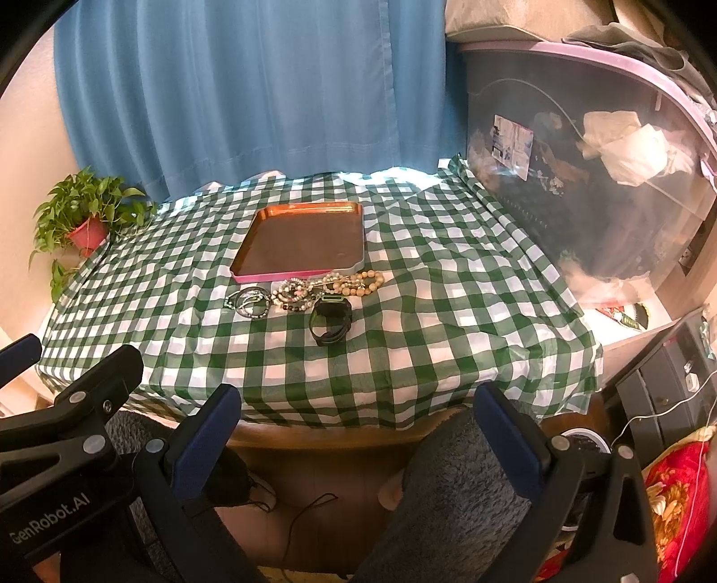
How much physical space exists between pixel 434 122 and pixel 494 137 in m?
0.168

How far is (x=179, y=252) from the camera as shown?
55.6 centimetres

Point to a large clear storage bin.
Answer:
(583, 180)

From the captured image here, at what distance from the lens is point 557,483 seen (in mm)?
47

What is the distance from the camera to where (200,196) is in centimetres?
74.5

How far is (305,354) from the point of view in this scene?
36.7 centimetres

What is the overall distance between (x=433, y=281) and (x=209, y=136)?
2.420ft

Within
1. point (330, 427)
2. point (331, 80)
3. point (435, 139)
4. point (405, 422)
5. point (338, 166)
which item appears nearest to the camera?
point (405, 422)

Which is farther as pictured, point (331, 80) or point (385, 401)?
point (331, 80)

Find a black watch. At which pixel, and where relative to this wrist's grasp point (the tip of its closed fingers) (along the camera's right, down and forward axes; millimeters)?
[332,321], offset (-37, -11, 277)

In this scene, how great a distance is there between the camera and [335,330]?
15.54 inches

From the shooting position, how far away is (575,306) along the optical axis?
365mm

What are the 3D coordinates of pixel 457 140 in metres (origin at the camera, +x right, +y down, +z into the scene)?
(0.303, -0.491, 0.683)

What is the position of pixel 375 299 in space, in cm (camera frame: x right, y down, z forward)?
(2.9, -0.7, 42.2)

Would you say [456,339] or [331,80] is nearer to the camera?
[456,339]

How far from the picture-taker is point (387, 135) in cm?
63.5

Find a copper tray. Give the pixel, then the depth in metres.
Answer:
(305, 211), 0.627 metres

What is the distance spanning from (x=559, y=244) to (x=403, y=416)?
0.401 m

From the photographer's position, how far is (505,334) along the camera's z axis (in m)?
0.372

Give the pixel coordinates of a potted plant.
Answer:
(85,220)

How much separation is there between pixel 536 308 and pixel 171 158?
1002 millimetres
